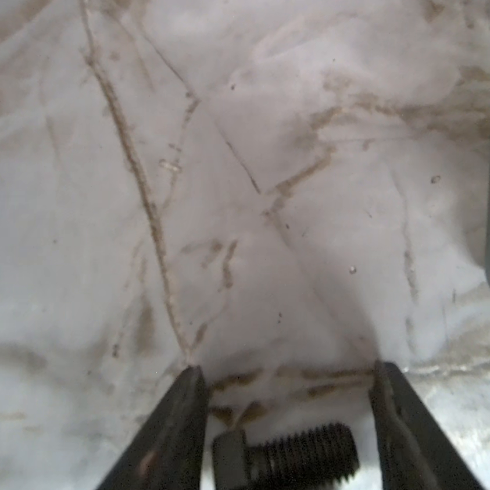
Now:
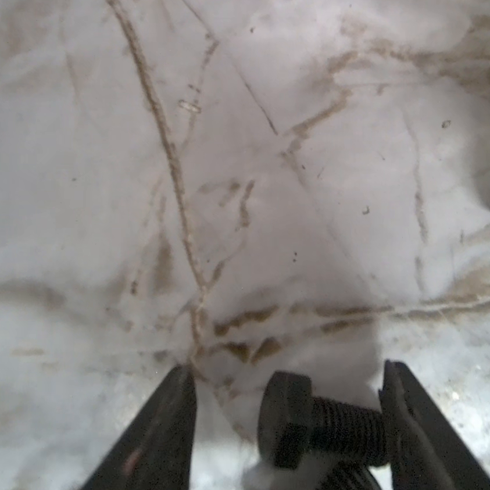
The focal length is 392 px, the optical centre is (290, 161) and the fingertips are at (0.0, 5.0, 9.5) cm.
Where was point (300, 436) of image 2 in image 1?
out of view
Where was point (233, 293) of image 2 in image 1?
[217, 356]
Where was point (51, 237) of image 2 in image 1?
[32, 300]
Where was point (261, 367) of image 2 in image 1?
[246, 432]
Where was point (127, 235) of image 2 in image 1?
[108, 297]
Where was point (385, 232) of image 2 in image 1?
[373, 292]
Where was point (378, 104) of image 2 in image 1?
[364, 160]
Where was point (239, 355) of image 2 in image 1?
[224, 419]
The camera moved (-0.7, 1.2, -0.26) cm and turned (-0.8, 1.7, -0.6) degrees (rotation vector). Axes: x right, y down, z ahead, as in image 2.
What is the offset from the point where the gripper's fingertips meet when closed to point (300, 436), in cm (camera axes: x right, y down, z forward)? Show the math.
In image 1: out of view, so can't triangulate
Depth by eye ≈ 8.4 cm
Right of the camera ≈ 0.2 cm
Down from the camera ≈ 5.5 cm
From the fingertips = (right, down, depth) - fingertips = (0.2, 5.5, 8.4) - (0.0, 5.0, 9.5) = (0.2, 0.5, -1.1) cm
Is that point where the fingertips would close? yes
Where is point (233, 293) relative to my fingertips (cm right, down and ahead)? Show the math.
In image 1: (217, 356)
Lens distortion: small, but non-square pixels can throw off triangulation
Depth by eye ≈ 9.9 cm
Right of the camera ≈ -1.4 cm
Down from the camera ≈ 3.1 cm
From the fingertips = (right, down, depth) - fingertips = (-1.4, 3.1, 9.9) - (0.0, 5.0, 9.5) = (-1.4, -1.9, 0.4) cm
Is that point where the fingertips would close? maybe
